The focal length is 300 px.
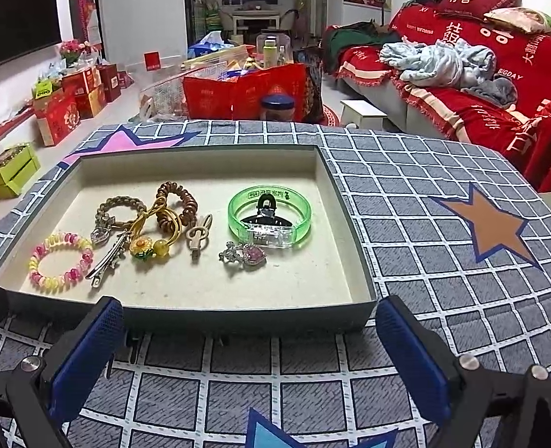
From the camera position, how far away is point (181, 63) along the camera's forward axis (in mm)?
836

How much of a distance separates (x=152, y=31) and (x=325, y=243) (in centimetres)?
489.7

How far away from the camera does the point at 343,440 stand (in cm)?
13.4

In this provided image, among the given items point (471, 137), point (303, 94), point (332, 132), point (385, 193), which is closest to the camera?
point (385, 193)

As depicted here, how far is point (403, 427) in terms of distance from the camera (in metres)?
0.137

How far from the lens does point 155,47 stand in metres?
3.816

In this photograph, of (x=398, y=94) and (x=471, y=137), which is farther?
(x=398, y=94)

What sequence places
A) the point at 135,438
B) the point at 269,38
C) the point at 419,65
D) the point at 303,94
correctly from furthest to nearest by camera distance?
1. the point at 419,65
2. the point at 269,38
3. the point at 303,94
4. the point at 135,438

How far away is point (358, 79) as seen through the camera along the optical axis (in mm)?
1950

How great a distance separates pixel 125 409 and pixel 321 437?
11.5 centimetres

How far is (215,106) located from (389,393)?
730mm

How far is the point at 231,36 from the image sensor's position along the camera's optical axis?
15.290ft

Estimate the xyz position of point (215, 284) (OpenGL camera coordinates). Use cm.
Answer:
(-4.4, -4.5, -21.5)

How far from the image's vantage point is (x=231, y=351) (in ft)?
0.582

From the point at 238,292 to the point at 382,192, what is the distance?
0.203m

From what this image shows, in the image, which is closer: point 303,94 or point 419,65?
point 303,94

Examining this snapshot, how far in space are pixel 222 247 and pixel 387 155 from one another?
0.284m

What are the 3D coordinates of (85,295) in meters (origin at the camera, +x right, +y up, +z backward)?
(-0.147, -0.058, -0.195)

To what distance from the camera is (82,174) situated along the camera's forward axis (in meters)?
0.309

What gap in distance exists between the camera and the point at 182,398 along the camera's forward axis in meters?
0.150

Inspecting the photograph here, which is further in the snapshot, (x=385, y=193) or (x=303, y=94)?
(x=303, y=94)

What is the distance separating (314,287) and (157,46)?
4.928 m

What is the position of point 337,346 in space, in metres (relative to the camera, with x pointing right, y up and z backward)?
(0.042, -0.080, -0.183)
